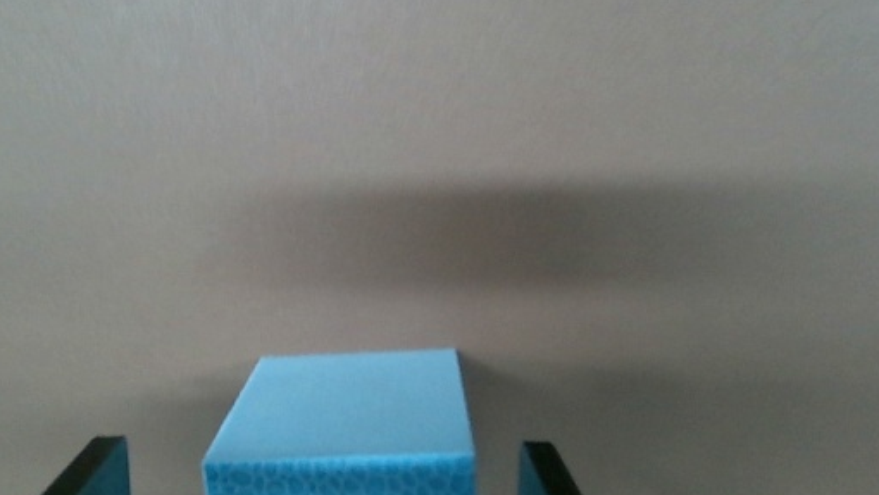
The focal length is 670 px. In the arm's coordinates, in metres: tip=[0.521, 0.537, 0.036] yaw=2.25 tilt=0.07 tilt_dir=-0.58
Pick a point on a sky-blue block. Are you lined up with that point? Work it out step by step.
Sky-blue block: pixel (338, 464)
Going straight down, the gripper lands at: (331, 456)
Gap right in the image ≈ 0.005 m
Gap up in the image ≈ 0.010 m
Image right, in the arm's axes = (cos(yaw), sin(yaw)) = (cos(2.25), sin(2.25)) = (-0.628, 0.778)
Image up, in the arm's axes = (-sin(yaw), cos(yaw)) = (-0.778, -0.628)
Move = gap right × image right + gap up × image up = 0.005 × (-0.628, 0.778) + 0.010 × (-0.778, -0.628) = (-0.011, -0.002) m
Target = tip + move = (0.521, 0.537) + (-0.011, -0.002) = (0.510, 0.535) m
Length of the move = √((-0.011)² + (-0.002)²) = 0.011 m
Lined up (within 0.02 m)? 0.011 < 0.02, so yes
